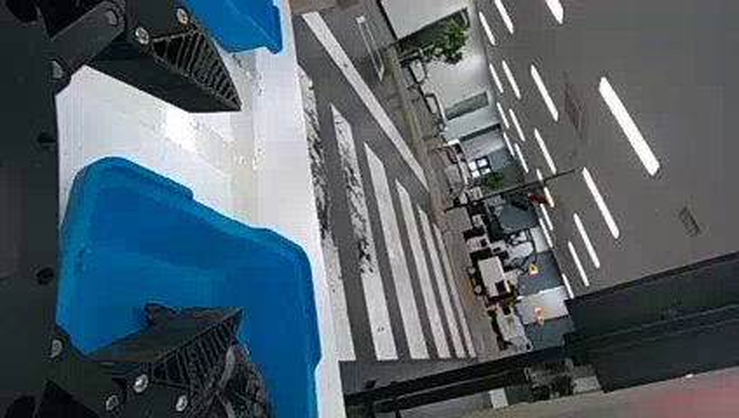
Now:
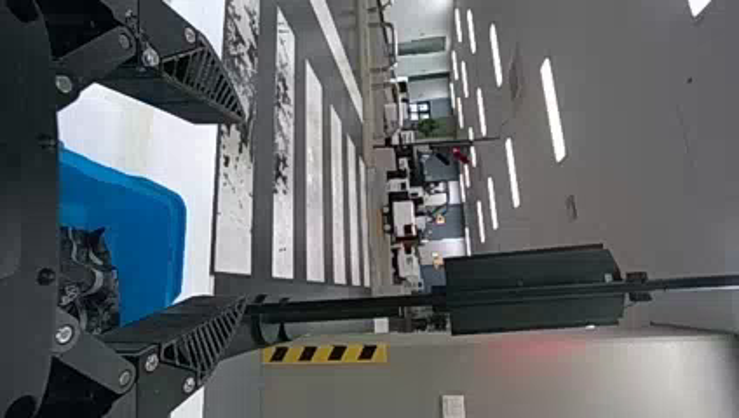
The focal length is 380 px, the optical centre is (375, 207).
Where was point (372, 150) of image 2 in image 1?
[443, 214]
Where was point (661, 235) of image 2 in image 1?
out of view
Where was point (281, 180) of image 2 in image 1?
[365, 258]
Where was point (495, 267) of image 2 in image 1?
[633, 298]
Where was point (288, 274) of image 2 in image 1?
[392, 355]
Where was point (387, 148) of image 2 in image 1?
[458, 209]
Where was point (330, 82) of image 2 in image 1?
[389, 158]
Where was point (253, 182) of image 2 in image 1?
[340, 265]
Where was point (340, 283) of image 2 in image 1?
[445, 357]
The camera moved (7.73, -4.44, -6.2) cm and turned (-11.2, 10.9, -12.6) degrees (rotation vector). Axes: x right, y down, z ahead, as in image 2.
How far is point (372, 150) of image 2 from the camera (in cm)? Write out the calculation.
Match in image 1: (443, 214)
Lens distortion: small
Without the rotation = (443, 214) rotated by (11.2, -10.9, 12.6) degrees = (376, 147)
Shift in x = 376 - 372 = 4 px, too small to triangulate
Depth by eye ≈ 713.8 cm
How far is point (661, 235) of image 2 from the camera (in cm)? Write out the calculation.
Match in image 1: out of view, so can't triangulate
Depth by eye ≈ 262.5 cm
